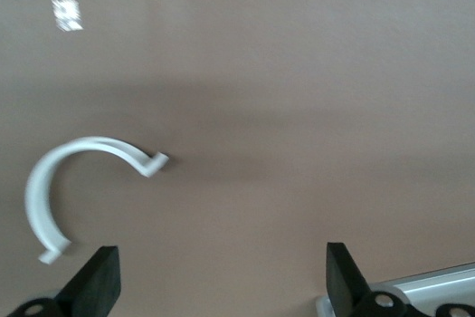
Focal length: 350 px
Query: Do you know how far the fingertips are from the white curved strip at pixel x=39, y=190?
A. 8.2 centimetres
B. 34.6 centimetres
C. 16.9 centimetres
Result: B.
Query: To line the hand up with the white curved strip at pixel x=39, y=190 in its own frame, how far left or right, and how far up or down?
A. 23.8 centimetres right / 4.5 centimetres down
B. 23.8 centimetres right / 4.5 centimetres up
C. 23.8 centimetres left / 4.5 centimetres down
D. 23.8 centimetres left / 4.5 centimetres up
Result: C.
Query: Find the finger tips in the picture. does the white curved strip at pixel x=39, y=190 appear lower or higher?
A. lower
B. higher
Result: B.
